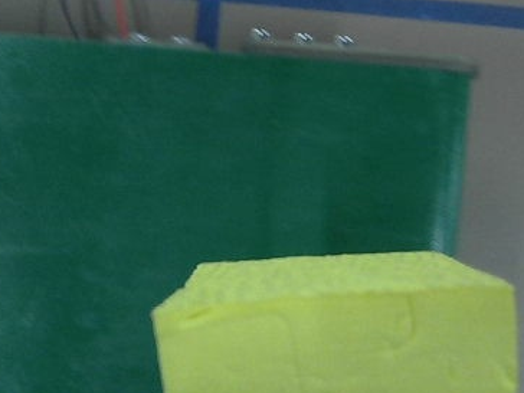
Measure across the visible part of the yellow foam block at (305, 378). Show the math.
Actual span ≈ 6.3 cm
Opposite edges: (163, 378), (516, 378)
Apparent span = 516 - 163 = 353 px
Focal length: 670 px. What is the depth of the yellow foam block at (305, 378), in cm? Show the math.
Distance = focal length · actual span / apparent span = 670 · 6.3 / 353 = 12.0 cm
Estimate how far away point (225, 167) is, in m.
0.220
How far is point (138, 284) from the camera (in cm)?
21.8
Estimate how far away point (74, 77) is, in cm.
21.7
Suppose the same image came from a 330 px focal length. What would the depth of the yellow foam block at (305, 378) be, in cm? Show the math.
Distance = focal length · actual span / apparent span = 330 · 6.3 / 353 = 5.9 cm
